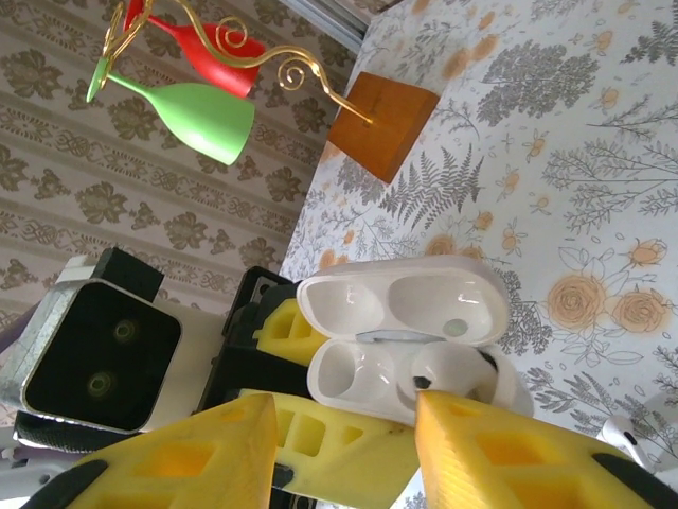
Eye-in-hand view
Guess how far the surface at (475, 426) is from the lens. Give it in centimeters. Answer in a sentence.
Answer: Its depth is about 7.2 cm.
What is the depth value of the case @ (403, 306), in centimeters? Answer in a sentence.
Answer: The camera is 10.4 cm from the case @ (403, 306).
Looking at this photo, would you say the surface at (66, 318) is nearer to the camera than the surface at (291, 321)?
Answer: yes
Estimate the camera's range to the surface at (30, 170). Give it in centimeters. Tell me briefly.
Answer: Looks like 59.6 cm.
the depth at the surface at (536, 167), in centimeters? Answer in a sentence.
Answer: The camera is 35.7 cm from the surface at (536, 167).
